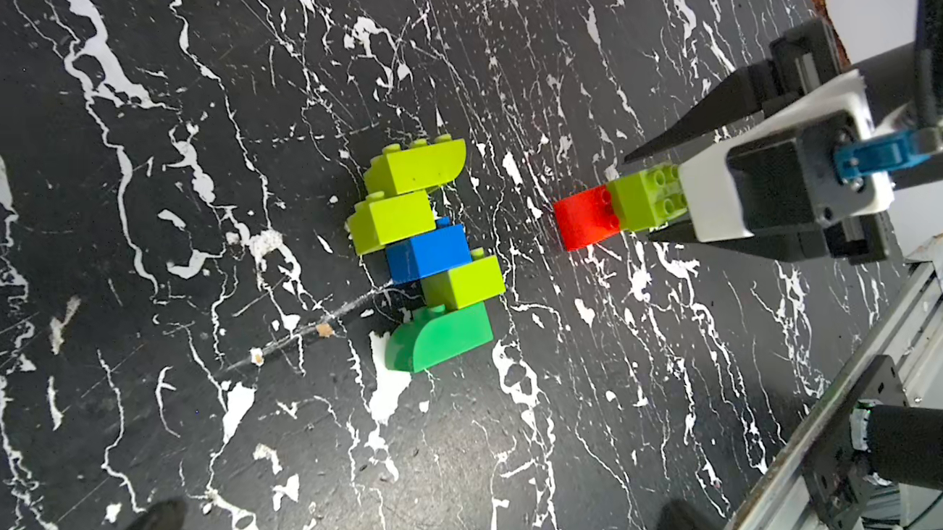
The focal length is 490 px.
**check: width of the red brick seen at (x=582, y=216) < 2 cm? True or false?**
false

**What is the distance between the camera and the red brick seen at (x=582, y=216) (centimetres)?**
Estimated at 30.3 cm.

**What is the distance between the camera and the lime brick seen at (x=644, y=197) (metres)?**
0.276 m or so.

